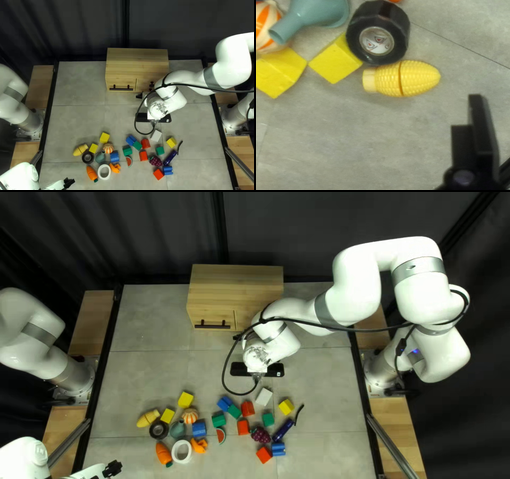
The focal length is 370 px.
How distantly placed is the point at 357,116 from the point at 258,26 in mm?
167

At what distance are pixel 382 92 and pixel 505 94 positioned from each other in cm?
13.7

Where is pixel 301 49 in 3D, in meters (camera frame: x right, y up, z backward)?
(-0.080, 0.047, -0.399)

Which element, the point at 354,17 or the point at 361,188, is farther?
the point at 361,188

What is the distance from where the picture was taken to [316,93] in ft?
1.460

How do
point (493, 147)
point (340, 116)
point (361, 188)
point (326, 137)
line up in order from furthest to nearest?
point (361, 188), point (326, 137), point (340, 116), point (493, 147)

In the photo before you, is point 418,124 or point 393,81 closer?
point 393,81

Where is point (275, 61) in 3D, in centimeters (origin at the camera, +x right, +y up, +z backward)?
(-10.3, 3.3, -39.2)

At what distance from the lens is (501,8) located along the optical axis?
12.93 inches

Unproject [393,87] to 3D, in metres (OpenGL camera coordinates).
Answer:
(0.011, 0.007, -0.371)

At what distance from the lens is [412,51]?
38.1cm

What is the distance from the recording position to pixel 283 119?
1.593ft

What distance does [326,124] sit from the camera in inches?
18.88

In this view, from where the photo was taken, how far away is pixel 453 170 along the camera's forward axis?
0.352 ft

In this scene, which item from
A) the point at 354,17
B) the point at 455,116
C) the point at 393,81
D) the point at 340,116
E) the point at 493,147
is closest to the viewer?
the point at 493,147

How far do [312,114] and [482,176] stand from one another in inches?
15.19

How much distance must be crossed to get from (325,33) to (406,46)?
0.287 ft

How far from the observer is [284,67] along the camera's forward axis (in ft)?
1.297

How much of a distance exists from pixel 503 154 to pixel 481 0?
23.0cm

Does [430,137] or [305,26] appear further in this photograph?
[430,137]

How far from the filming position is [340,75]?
0.375m

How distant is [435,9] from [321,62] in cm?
12.0

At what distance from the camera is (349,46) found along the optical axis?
1.159 ft
